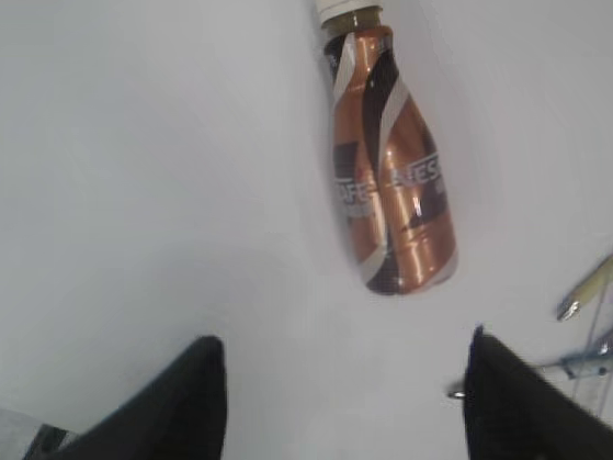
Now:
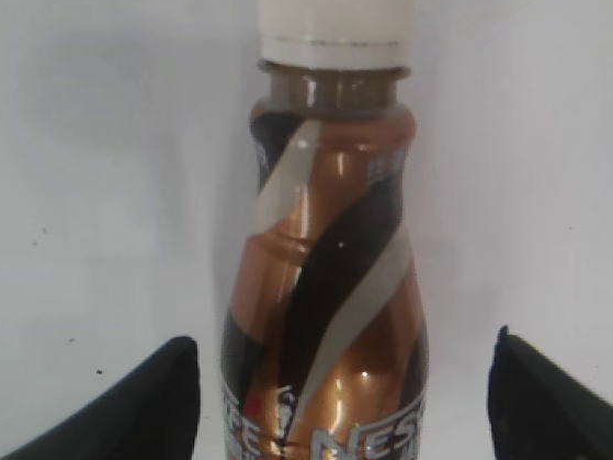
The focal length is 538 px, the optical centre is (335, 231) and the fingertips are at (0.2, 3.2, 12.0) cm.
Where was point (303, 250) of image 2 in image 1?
[362, 87]
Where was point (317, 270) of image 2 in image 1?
[369, 94]
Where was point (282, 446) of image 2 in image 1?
[376, 189]
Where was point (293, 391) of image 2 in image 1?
[375, 155]
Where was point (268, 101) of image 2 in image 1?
[329, 38]
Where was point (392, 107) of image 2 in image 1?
[380, 23]
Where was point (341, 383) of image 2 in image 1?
[395, 146]
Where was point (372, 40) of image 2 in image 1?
out of view
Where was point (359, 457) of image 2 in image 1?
[414, 182]
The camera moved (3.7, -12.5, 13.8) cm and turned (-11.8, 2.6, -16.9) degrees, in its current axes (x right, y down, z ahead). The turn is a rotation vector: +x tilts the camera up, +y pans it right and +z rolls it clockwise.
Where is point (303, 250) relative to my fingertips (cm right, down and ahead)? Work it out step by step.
In image 1: (362, 87)
Lens distortion: small
Without the rotation = (362, 87) rotated by (11.8, -2.6, 16.9) degrees = (400, -26)
Parallax in y = -26 - 250 = -276 px
Pixels from centre = -26 - 231 = -257 px
Depth = (focal length · move down - pixels from centre · move ahead) / parallax = (538 · (-12.5) - (-257) · 13.8) / (-276) = (-6725 - (-3546.6)) / (-276) = -3178.4 / (-276) = 11.5 cm
Right of the camera = (x - centre x) · depth / focal length = (303 - 335) · 11.5 / 538 = -0.7 cm
Down from the camera = (y - centre y) · depth / focal length = (250 - 231) · 11.5 / 538 = 0.4 cm
Offset = (right, down, depth) - fingertips = (-0.7, 0.4, 11.5) - (0.2, 3.2, 12.0) = (-0.9, -2.8, -0.5) cm
Between the fingers? no
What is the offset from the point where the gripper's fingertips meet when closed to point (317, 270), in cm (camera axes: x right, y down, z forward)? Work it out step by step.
In image 1: (369, 94)
Lens distortion: small
Without the rotation = (369, 94) rotated by (11.8, -2.6, 16.9) degrees = (405, -16)
Parallax in y = -16 - 270 = -286 px
Pixels from centre = -16 - 231 = -247 px
Depth = (focal length · move down - pixels from centre · move ahead) / parallax = (538 · (-12.5) - (-247) · 13.8) / (-286) = (-6725 - (-3408.6)) / (-286) = -3316.4 / (-286) = 11.6 cm
Right of the camera = (x - centre x) · depth / focal length = (317 - 335) · 11.6 / 538 = -0.4 cm
Down from the camera = (y - centre y) · depth / focal length = (270 - 231) · 11.6 / 538 = 0.8 cm
Offset = (right, down, depth) - fingertips = (-0.4, 0.8, 11.6) - (0.2, 3.2, 12.0) = (-0.6, -2.4, -0.4) cm
Between the fingers? no
